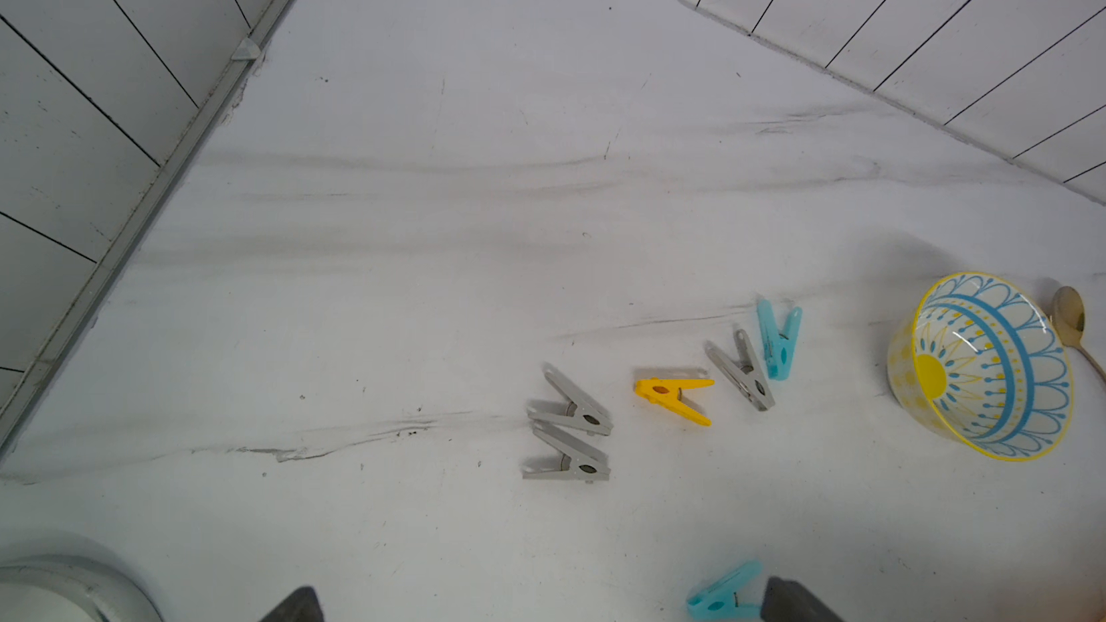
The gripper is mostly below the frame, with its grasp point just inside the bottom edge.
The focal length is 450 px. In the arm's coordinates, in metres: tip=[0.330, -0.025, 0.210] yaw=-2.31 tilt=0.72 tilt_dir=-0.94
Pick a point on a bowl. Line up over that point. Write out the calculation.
Bowl: pixel (978, 368)
Going straight down, the gripper lands at: (476, 508)
Offset right in the picture: about 0.374 m
Offset up in the picture: about 0.091 m
Picture right, in the arm's axes = (cos(yaw), sin(yaw)) = (cos(-2.31), sin(-2.31)) = (-0.674, -0.739)
Picture up, in the arm's axes = (-sin(yaw), cos(yaw)) = (0.739, -0.674)
Move = offset right * picture right + offset up * picture up = 0.374 * (-0.674, -0.739) + 0.091 * (0.739, -0.674) = (-0.185, -0.338) m
New position = tip + move = (0.330, -0.025) + (-0.185, -0.338) = (0.145, -0.363) m
Length of the move = sqrt((-0.185)^2 + (-0.338)^2) = 0.385 m
Lined up to begin with (within 0.02 m)? 0.385 >= 0.02, so no
